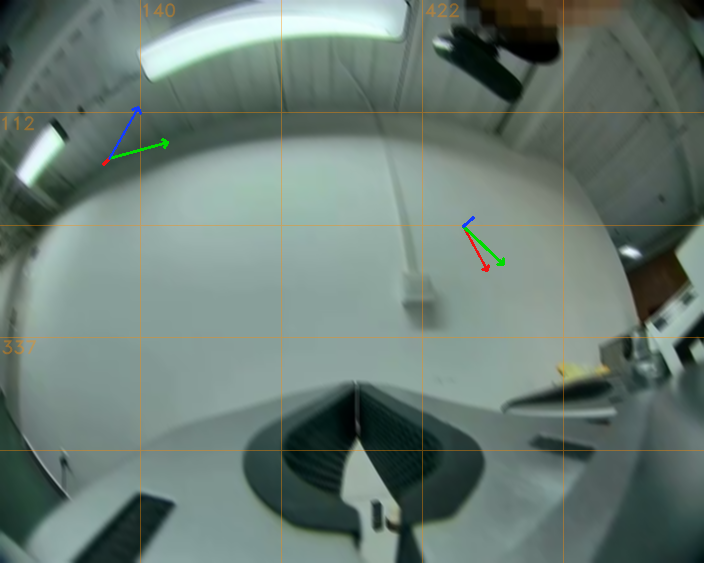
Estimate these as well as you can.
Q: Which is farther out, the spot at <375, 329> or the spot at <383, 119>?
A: the spot at <383, 119>
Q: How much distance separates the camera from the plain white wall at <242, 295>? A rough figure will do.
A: roughly 21 inches
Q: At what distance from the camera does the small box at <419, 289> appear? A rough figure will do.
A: roughly 21 inches
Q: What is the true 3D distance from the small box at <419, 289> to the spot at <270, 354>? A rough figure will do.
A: roughly 18 inches
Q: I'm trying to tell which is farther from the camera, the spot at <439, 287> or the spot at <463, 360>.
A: the spot at <439, 287>
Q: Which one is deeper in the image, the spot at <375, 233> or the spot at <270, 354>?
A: the spot at <375, 233>
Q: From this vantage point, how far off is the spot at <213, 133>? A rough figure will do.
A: roughly 36 inches
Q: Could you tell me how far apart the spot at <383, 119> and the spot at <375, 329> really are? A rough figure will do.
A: roughly 48 inches
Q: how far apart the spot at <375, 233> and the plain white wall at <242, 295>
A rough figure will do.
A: roughly 19 inches
